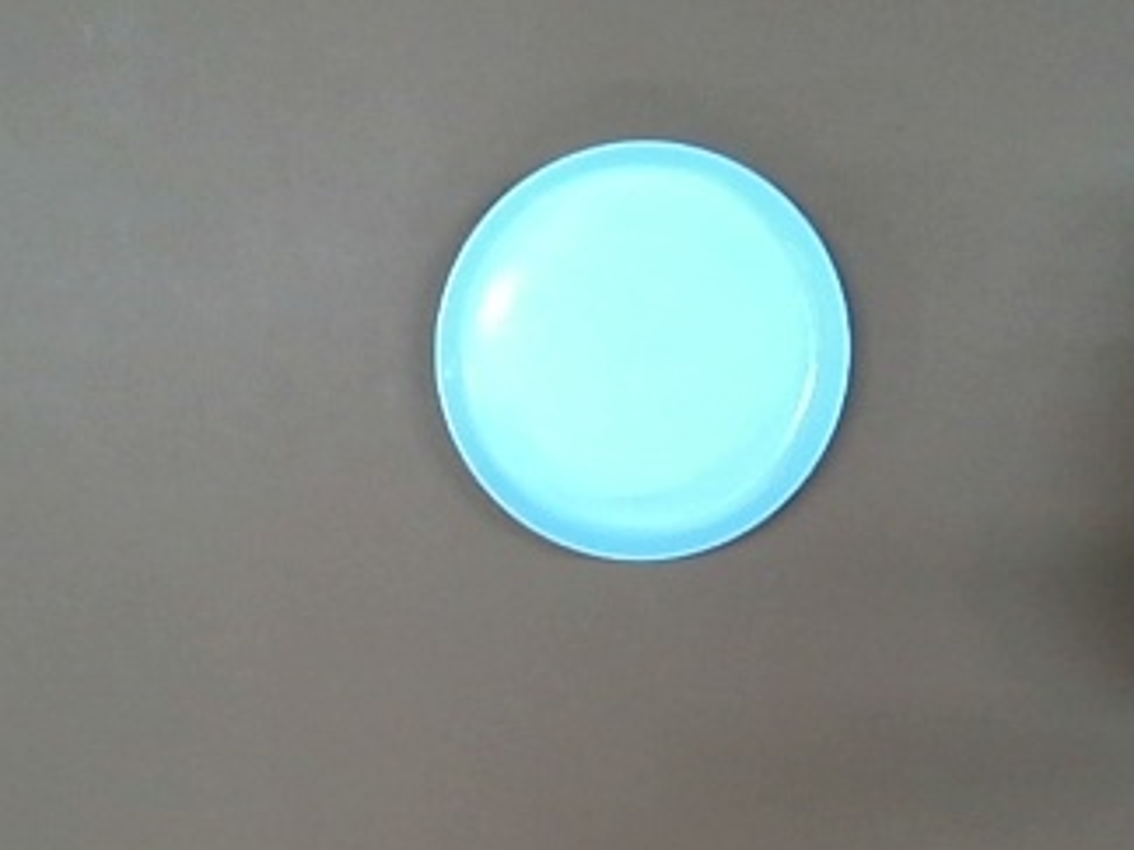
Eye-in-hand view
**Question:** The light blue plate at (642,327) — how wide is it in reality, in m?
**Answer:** approx. 0.186 m

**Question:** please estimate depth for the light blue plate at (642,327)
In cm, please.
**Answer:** approx. 61.7 cm

